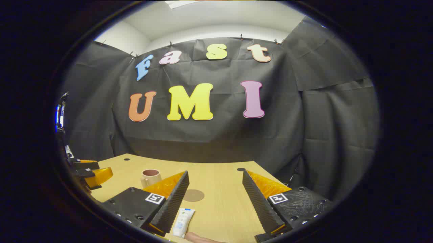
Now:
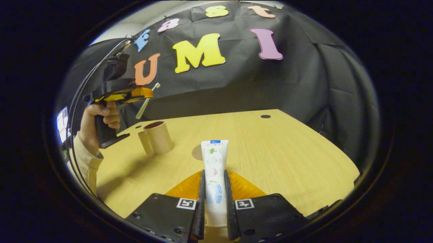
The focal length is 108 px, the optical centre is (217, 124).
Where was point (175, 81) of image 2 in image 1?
[165, 128]
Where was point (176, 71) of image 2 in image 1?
[168, 118]
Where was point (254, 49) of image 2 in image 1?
[240, 106]
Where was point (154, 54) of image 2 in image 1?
[150, 90]
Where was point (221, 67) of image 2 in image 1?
[208, 123]
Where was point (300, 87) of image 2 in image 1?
[276, 141]
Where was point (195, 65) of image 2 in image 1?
[186, 117]
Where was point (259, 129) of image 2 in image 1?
[233, 182]
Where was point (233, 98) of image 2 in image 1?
[215, 151]
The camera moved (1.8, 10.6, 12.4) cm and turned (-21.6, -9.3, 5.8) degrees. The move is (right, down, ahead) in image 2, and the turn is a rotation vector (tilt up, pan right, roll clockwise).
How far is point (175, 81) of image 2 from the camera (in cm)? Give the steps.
Same point in image 1: (165, 128)
Lens distortion: too large to triangulate
Depth by eye ≈ 64.8 cm
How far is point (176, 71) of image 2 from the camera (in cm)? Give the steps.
Same point in image 1: (168, 118)
Lens distortion: too large to triangulate
Depth by eye ≈ 62.9 cm
